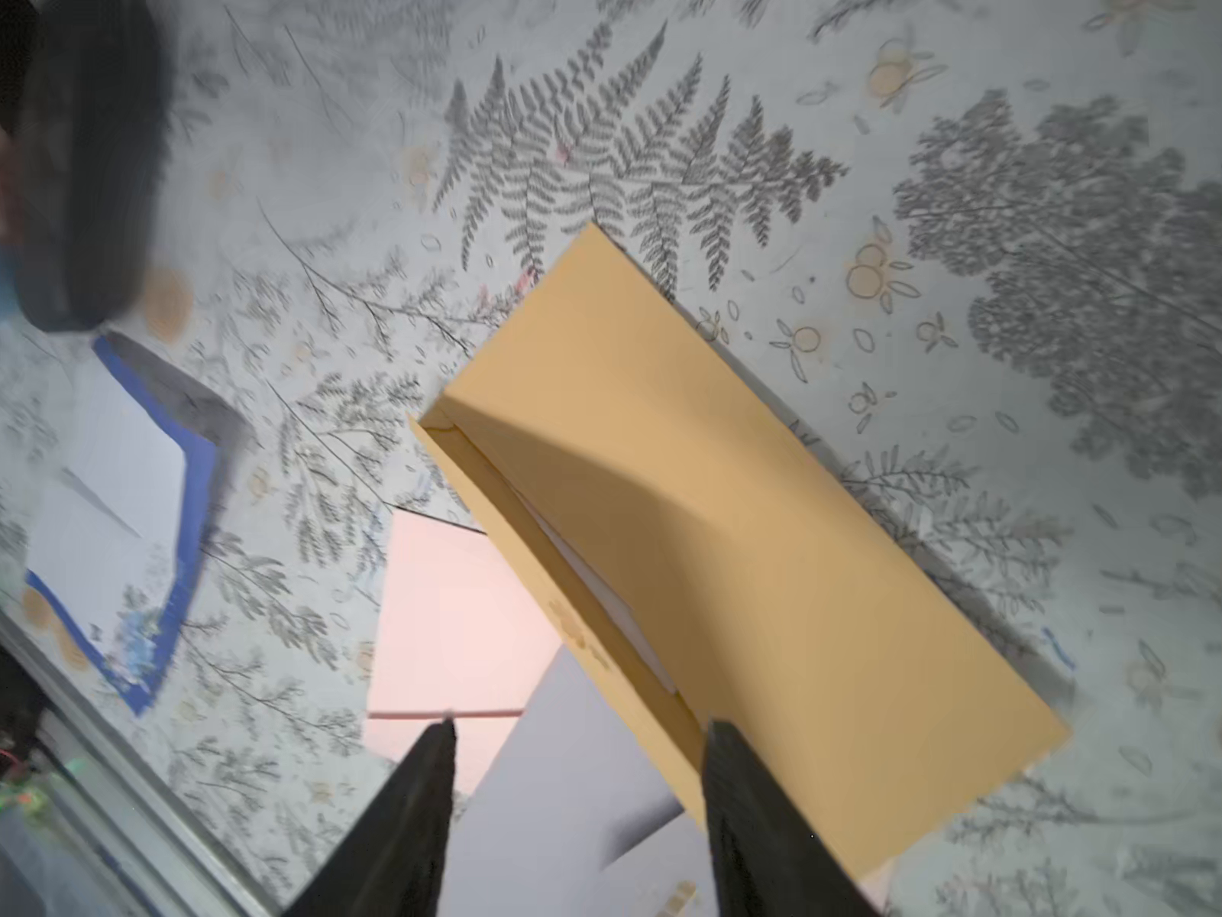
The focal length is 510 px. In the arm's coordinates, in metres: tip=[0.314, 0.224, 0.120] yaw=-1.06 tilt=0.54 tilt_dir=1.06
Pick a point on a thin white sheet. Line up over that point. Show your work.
Thin white sheet: pixel (615, 611)
Going straight down, the gripper lands at: (659, 605)
Gap right in the image: about -0.017 m
Gap up in the image: about -0.004 m
Image right, in the arm's axes = (cos(yaw), sin(yaw)) = (cos(-1.06), sin(-1.06)) = (0.489, -0.872)
Image up, in the arm's axes = (-sin(yaw), cos(yaw)) = (0.872, 0.489)
Move = gap right * image right + gap up * image up = -0.017 * (0.489, -0.872) + (-0.004) * (0.872, 0.489) = (-0.012, 0.013) m
Target = tip + move = (0.314, 0.224) + (-0.012, 0.013) = (0.302, 0.237) m
Length of the move = sqrt((-0.012)^2 + 0.013^2) = 0.018 m
Lined up before moving (within 0.02 m)? 0.018 < 0.02, so yes
